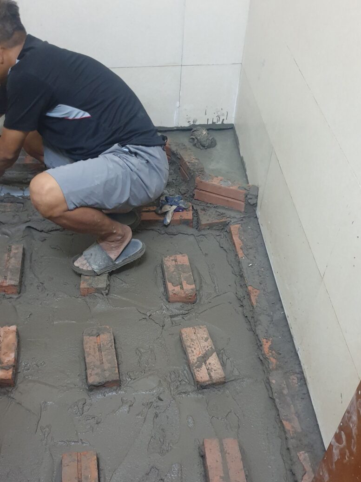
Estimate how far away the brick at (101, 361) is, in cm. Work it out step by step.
Edges: (99, 327), (105, 387)
Physical size: about 19.5 cm
Apparent size = sqrt((105 - 99)^2 + (387 - 327)^2) = 60 px
Focal length: about 540 px
Depth = focal length * physical size / apparent size = 540 * 19.5 / 60 = 175.5 cm
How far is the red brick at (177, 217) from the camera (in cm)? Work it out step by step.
Edges: (140, 215), (192, 215)
Physical size: about 19.9 cm
Apparent size = 192 - 140 = 52 px
Depth = focal length * physical size / apparent size = 540 * 19.9 / 52 = 206.7 cm
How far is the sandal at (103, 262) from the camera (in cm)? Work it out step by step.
Edges: (73, 262), (144, 253)
Physical size: about 26.5 cm
Apparent size = sqrt((144 - 73)^2 + (262 - 253)^2) = 72 px
Depth = focal length * physical size / apparent size = 540 * 26.5 / 72 = 198.8 cm
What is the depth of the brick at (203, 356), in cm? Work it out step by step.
Edges: (192, 326), (211, 385)
Physical size: about 20.1 cm
Apparent size = sqrt((211 - 192)^2 + (385 - 326)^2) = 62 px
Depth = focal length * physical size / apparent size = 540 * 20.1 / 62 = 175.1 cm
